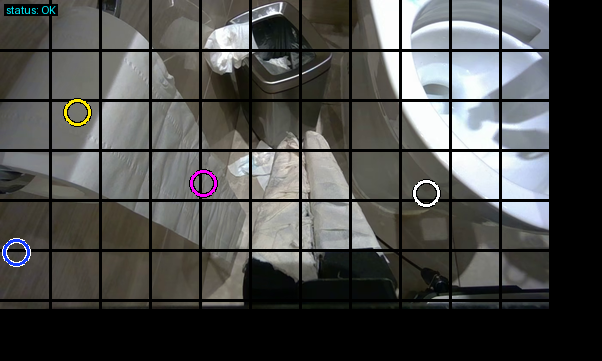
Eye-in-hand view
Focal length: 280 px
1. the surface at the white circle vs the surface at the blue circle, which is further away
surface at the white circle
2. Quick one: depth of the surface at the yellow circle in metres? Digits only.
0.14
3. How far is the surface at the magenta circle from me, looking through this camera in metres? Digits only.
0.33
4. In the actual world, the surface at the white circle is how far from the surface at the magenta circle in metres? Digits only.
0.40
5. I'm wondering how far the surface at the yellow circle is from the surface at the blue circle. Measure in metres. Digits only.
0.14
